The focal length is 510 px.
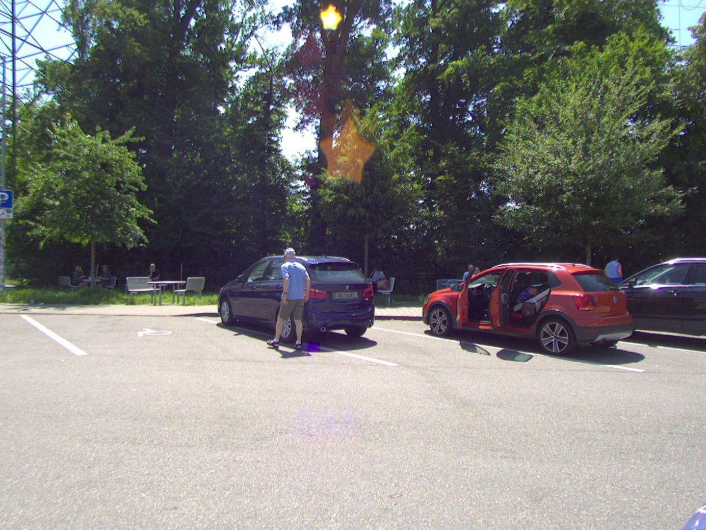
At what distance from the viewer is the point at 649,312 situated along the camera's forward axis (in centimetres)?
1023

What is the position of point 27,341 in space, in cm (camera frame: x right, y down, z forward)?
(-584, 132, 863)

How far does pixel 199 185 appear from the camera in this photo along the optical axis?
26067 mm

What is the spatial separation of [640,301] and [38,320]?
13.2 metres

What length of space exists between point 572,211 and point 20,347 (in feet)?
57.9

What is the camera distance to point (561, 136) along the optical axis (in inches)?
714

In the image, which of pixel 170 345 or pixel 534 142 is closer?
pixel 170 345

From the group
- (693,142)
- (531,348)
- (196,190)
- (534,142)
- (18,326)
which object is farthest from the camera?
(196,190)

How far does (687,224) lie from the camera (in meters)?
22.0

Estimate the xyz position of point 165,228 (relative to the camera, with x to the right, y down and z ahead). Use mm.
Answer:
(-9852, -1841, 25875)

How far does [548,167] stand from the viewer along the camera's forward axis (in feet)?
58.2

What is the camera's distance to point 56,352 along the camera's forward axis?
24.9 feet

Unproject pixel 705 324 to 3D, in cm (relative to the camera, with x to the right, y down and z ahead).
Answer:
(622, 101, 960)

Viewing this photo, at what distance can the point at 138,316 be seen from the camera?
12.7 meters

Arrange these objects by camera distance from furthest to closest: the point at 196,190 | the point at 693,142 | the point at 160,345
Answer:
the point at 196,190 → the point at 693,142 → the point at 160,345

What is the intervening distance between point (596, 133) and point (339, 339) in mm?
14935

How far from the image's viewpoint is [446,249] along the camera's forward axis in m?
26.3

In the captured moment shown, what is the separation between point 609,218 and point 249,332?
12.4 metres

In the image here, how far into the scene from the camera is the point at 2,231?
92.2 ft

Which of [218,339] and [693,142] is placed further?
[693,142]

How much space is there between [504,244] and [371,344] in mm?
16549

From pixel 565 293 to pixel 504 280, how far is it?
122cm
